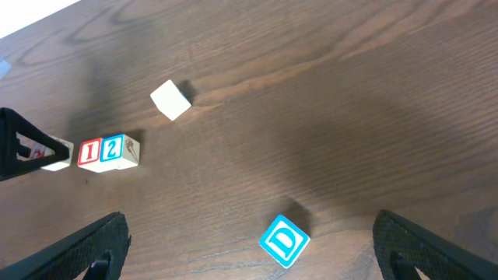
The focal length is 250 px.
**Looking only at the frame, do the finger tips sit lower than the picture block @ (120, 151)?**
yes

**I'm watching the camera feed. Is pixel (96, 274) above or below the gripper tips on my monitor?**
below

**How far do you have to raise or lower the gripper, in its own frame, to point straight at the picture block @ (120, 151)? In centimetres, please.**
down by 5.6

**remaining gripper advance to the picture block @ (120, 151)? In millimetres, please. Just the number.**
173

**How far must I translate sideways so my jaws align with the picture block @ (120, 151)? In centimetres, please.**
left by 14.0

